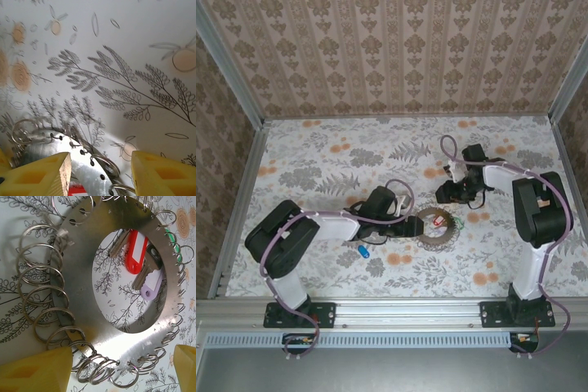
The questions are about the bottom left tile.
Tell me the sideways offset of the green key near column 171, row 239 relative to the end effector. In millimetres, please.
Right: 56 mm
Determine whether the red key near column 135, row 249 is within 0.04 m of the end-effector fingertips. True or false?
False
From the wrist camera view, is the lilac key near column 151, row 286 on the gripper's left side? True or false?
False
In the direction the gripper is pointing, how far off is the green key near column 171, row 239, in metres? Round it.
0.12 m
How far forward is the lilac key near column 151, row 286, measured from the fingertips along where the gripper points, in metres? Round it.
0.08 m
